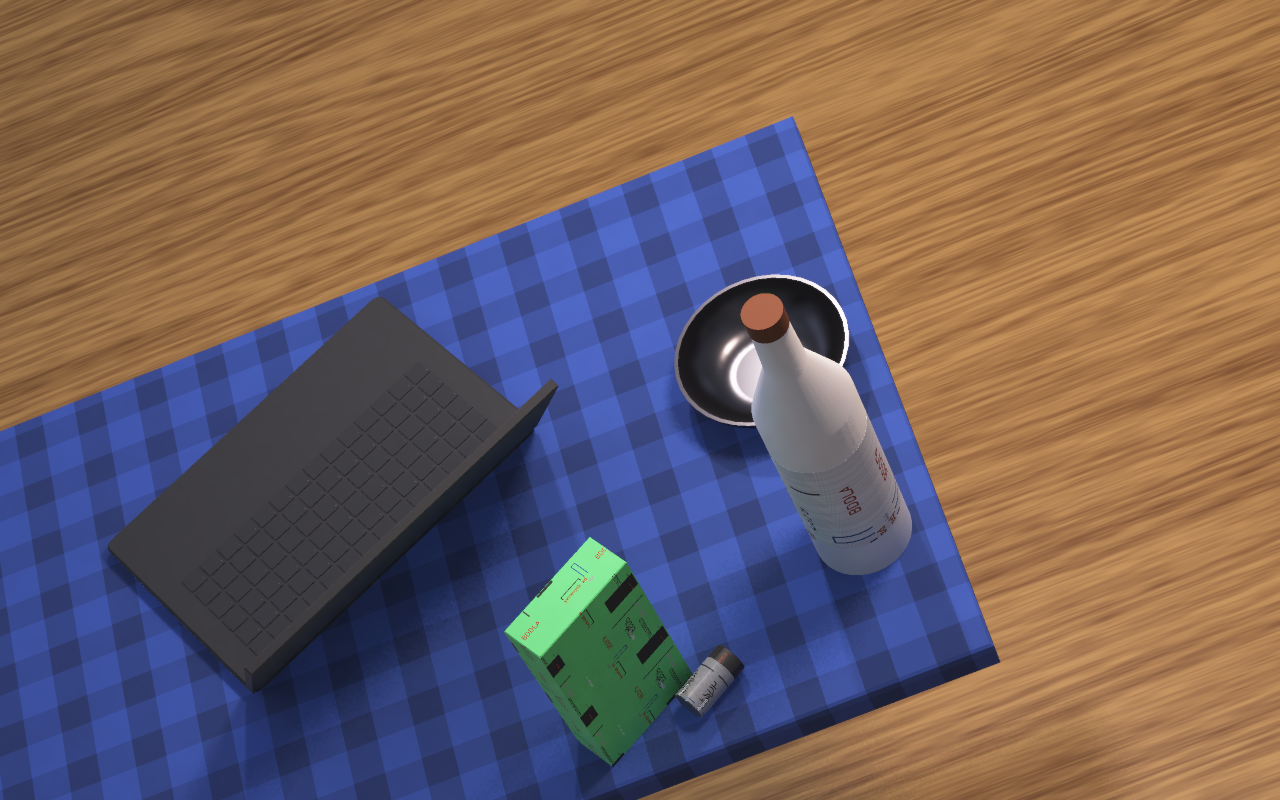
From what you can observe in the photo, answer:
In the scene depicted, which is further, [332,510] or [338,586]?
[332,510]

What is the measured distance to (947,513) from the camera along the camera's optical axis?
10.381 ft

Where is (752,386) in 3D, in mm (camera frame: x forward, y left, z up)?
(2449, -89, 11)

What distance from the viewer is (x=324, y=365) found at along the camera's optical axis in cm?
257.6

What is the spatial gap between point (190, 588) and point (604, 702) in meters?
0.417

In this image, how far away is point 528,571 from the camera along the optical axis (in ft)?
7.941

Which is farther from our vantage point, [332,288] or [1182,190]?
[332,288]

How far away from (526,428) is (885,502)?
0.997 ft

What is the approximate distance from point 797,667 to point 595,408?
30.6 cm

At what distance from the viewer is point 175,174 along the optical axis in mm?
3735

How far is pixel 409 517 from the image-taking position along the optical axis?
227.0cm

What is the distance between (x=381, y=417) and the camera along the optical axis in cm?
252.9

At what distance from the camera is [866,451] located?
7.300ft

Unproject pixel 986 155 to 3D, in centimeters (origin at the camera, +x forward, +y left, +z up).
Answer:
(339.6, -37.9, 26.8)

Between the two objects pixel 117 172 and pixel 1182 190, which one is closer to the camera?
pixel 1182 190

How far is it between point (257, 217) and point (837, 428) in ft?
5.280

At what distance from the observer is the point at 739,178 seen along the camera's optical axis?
2.571 m

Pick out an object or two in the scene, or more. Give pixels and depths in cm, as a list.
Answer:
- battery [709, 681]: 229.1 cm
- box [599, 651]: 221.5 cm
